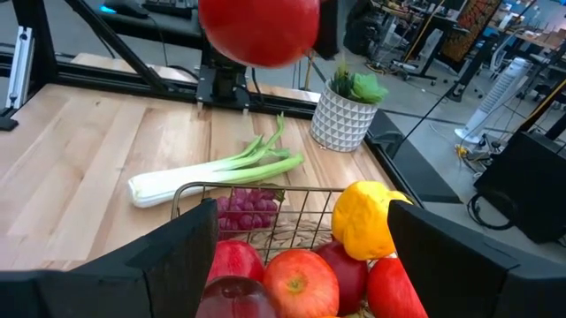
Input: To line the yellow pepper located at x=360, y=229 up vertically with the dark red apple located at x=236, y=299 in the picture, must the yellow pepper located at x=360, y=229 slide to the left?
Output: Yes
Input: Which side of the dark red apple located at x=236, y=299 is its far side from the gripper, right or left, as the camera sees it?
Output: Left
Input: Considering only the dark red apple located at x=236, y=299 and the yellow pepper located at x=360, y=229, is the yellow pepper located at x=360, y=229 in the background or the foreground?
Output: The background
Input: Would it be accurate to say the yellow pepper located at x=360, y=229 is farther from the camera than the dark red apple located at x=236, y=299?
Output: Yes
